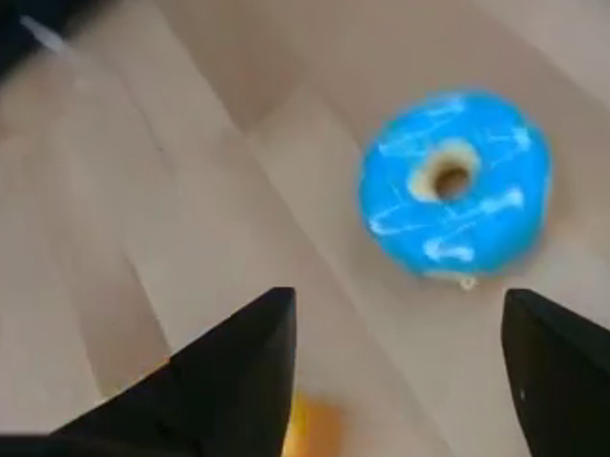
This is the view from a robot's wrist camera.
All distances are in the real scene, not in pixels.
distance between point <476, 382> and point <410, 238>: 64 millimeters
point <286, 25> observed depth: 359 millimeters
camera depth of point <276, 191>: 323 millimeters
point <410, 238> depth (from camera): 249 millimeters
farther from camera (point <412, 10> vs point <391, 420>): Point <412, 10>
camera depth of point <473, 97>: 257 millimeters
depth to point <476, 382>: 247 millimeters
est. distance point <391, 420> to point <473, 97>: 141 millimeters
